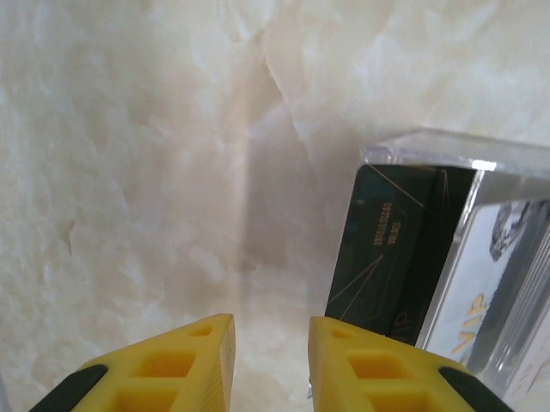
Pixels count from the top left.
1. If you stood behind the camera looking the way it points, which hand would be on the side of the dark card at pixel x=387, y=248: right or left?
Right.
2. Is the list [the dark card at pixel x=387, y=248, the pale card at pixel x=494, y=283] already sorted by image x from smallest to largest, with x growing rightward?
Yes.
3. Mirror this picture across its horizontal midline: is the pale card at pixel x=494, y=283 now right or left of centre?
Right.
